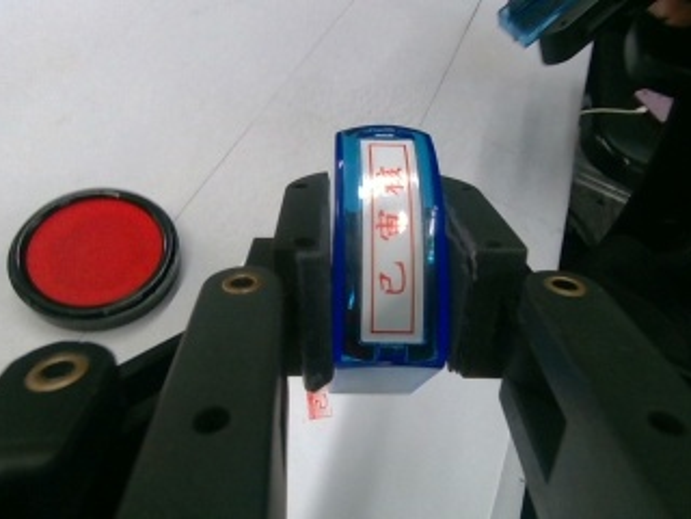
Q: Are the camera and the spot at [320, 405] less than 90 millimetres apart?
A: No
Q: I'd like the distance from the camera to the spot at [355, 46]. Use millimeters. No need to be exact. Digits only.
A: 341
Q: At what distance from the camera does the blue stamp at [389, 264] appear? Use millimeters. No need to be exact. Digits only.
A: 95
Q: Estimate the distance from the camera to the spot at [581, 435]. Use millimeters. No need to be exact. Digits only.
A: 59
